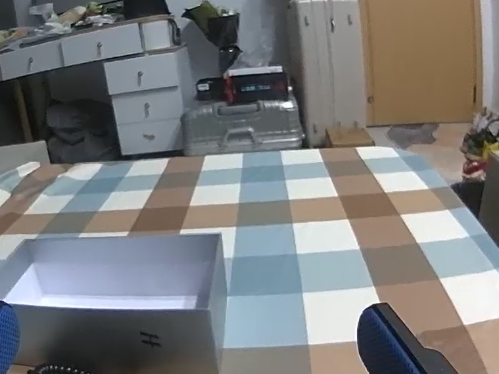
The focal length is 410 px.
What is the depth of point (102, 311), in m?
0.24
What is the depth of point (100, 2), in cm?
203.4
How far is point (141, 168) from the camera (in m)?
0.69
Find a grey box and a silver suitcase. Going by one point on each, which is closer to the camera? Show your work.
Grey box: at (160, 289), depth: about 34.4 cm
Silver suitcase: at (214, 129), depth: about 158.9 cm
Comparison: 34.4 < 158.9
Answer: grey box
